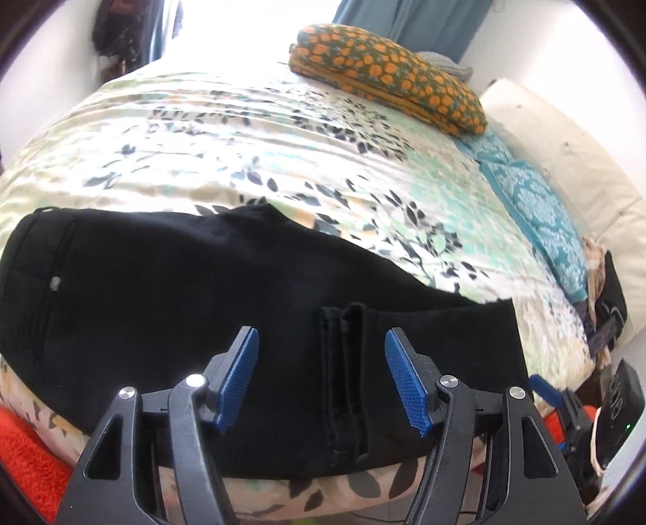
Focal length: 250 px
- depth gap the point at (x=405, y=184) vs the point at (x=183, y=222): 279 millimeters
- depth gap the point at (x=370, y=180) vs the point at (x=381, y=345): 231 millimeters
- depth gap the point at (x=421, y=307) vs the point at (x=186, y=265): 69 millimeters
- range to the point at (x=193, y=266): 195 millimeters
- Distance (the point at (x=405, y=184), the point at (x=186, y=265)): 444 millimeters
